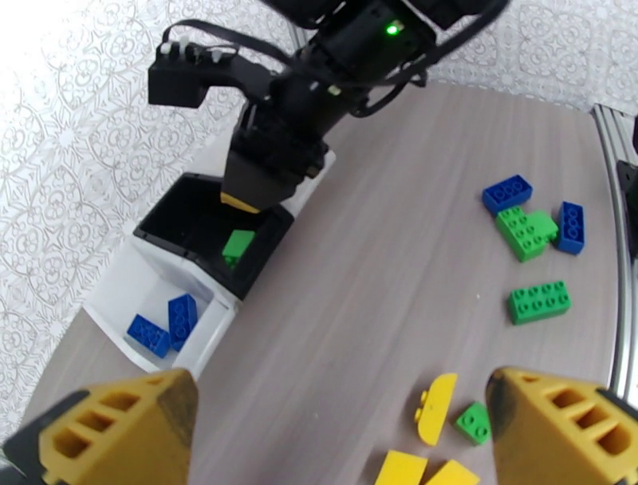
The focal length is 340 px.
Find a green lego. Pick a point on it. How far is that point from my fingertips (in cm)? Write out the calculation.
Where the fingertips would meet: at (343, 394), depth ≈ 9.0 cm
Green lego: at (240, 239), depth ≈ 38.7 cm
Forward = object depth − fingertip depth = 38.7 − 9.0 = 29.7 cm
Right of the fingertips ≈ -11.5 cm
Down from the fingertips ≈ -3.9 cm
Straight-line distance = √(forward² + right² + down²) = √(29.7² + (-11.5)² + (-3.9)²) = 32.1 cm
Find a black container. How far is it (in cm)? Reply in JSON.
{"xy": [189, 222], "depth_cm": 45.5}
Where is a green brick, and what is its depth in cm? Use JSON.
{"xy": [548, 300], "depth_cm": 26.7}
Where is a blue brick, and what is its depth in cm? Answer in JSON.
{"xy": [510, 192], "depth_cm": 36.9}
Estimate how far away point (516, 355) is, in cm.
26.3
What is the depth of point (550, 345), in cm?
25.7
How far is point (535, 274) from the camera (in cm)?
31.0
